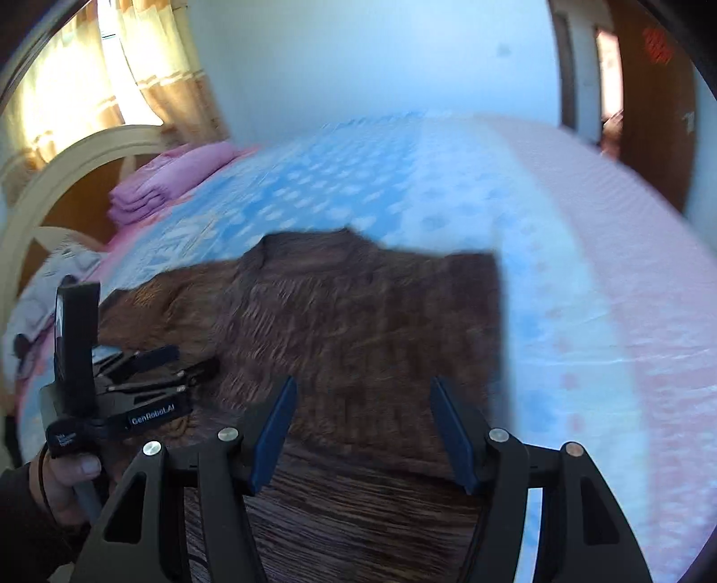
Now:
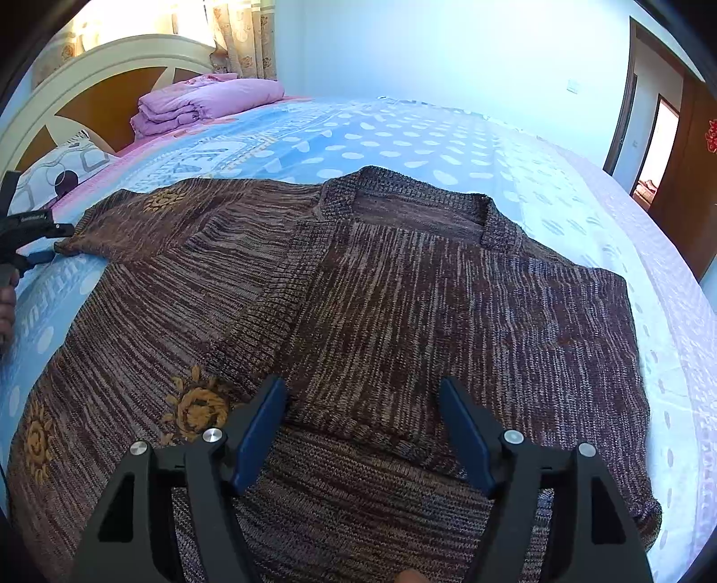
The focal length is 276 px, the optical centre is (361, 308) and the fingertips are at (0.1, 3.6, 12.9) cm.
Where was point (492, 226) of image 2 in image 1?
[351, 252]
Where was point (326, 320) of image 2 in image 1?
[233, 357]
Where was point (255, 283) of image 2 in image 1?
[201, 345]
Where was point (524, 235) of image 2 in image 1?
[378, 250]
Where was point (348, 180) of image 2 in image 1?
[256, 250]
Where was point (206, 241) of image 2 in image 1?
[175, 322]
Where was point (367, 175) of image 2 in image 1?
[268, 240]
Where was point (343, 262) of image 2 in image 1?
[244, 316]
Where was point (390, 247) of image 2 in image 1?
[273, 296]
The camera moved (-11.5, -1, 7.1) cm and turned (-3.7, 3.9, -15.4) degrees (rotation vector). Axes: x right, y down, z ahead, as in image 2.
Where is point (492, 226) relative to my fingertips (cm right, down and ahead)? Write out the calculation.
Match in image 1: (351, 252)
Lens distortion: too large to triangulate
Depth ≈ 19.5 cm
Right of the camera ≈ 10.4 cm
Down from the camera ≈ -6.5 cm
Offset = (right, down, depth) − fingertips = (10.4, -6.5, 19.5) − (0.1, 3.6, 12.9) = (10.3, -10.1, 6.6) cm
Is that point where the fingertips would close? no
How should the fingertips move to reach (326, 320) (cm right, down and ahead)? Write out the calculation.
Match in image 1: (233, 357)
Lens distortion: too large to triangulate
Depth ≈ 13.8 cm
Right of the camera = (x − centre x) × depth ÷ focal length = (326 − 361) × 13.8 ÷ 276 = -1.8 cm
Down from the camera = (y − centre y) × depth ÷ focal length = (320 − 308) × 13.8 ÷ 276 = 0.6 cm
Offset = (right, down, depth) − fingertips = (-1.8, 0.6, 13.8) − (0.1, 3.6, 12.9) = (-1.9, -3.0, 0.9) cm
Is that point where the fingertips would close? no
